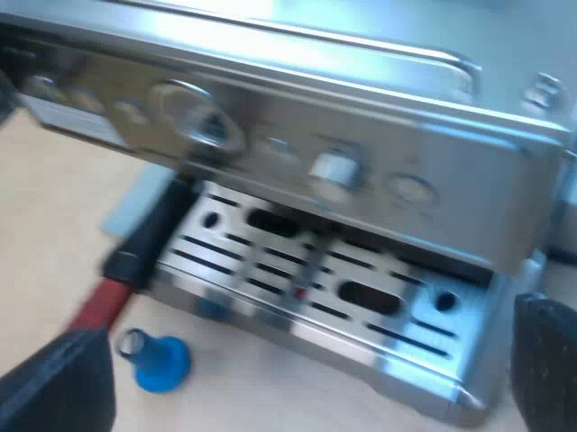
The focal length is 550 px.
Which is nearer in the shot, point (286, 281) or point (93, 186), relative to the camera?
point (286, 281)

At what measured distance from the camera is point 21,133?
719mm

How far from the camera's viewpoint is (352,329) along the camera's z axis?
0.425 metres

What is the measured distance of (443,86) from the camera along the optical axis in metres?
0.188

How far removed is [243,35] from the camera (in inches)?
8.83

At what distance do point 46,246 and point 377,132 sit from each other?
508 mm

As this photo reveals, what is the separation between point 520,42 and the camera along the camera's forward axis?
0.195 metres

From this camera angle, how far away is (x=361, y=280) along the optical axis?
0.446m

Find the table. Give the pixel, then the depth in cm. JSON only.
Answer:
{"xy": [54, 207], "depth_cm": 63.7}

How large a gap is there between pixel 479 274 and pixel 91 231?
0.408 meters

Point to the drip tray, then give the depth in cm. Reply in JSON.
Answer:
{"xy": [297, 297], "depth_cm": 45.0}

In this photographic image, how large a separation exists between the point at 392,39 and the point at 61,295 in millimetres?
477

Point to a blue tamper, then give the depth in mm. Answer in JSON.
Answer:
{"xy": [155, 358], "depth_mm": 456}

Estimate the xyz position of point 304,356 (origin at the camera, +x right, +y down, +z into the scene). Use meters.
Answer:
(0.006, 0.114, 0.479)

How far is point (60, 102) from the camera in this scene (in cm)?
31.3

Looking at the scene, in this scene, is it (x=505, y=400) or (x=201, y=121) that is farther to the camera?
(x=505, y=400)

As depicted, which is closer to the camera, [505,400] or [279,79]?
[279,79]

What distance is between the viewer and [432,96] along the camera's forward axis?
0.187 metres

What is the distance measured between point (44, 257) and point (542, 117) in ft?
1.820

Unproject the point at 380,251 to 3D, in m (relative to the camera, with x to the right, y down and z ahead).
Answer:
(0.070, 0.021, 0.457)
